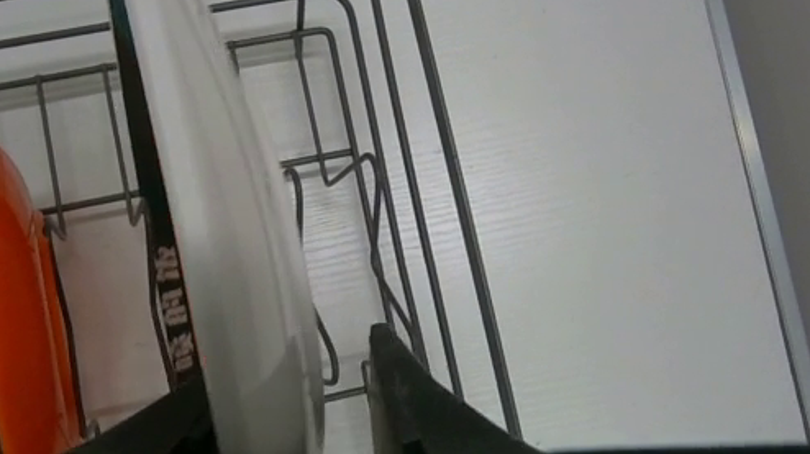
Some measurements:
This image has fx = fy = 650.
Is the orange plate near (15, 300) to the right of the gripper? No.
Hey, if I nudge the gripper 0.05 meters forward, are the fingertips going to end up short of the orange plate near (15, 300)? No.
